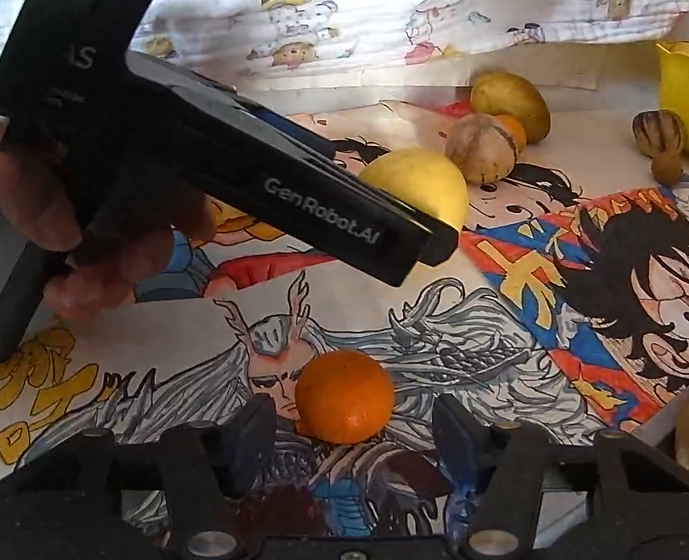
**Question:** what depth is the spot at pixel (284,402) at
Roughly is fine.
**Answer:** 18 cm, roughly.

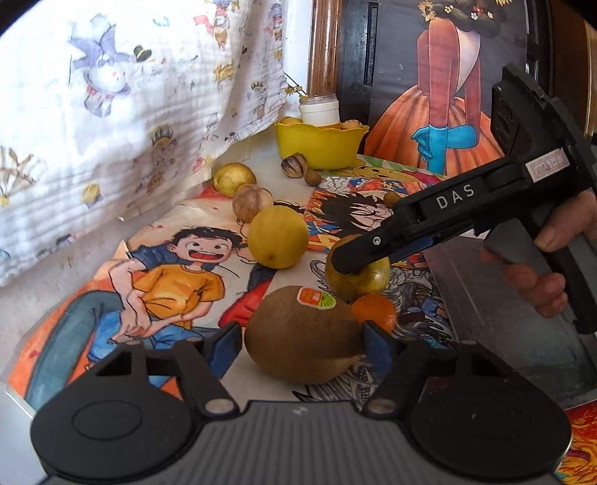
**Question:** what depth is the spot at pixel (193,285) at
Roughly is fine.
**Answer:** 22 cm, roughly.

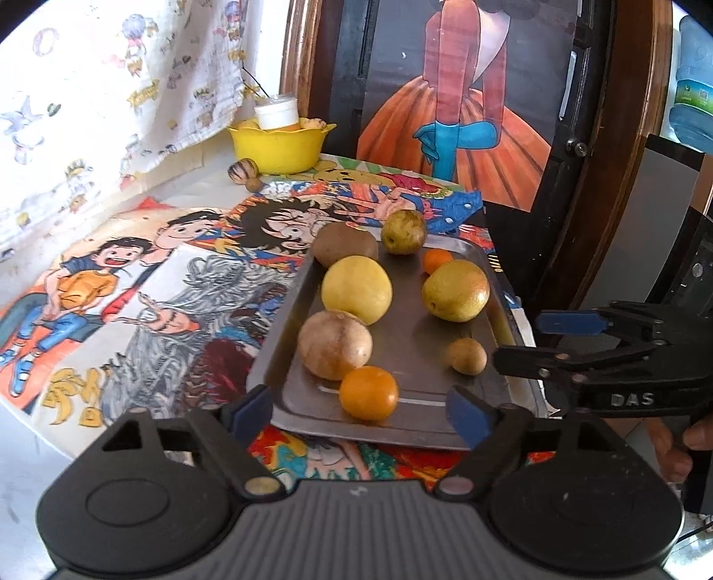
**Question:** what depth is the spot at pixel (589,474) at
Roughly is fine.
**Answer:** 5 cm, roughly.

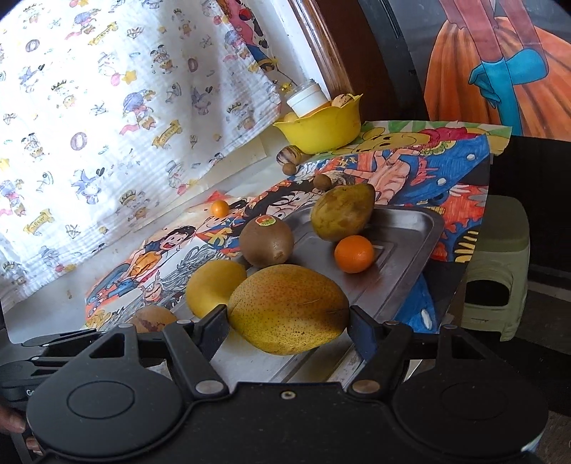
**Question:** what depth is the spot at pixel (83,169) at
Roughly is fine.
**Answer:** 37 cm, roughly.

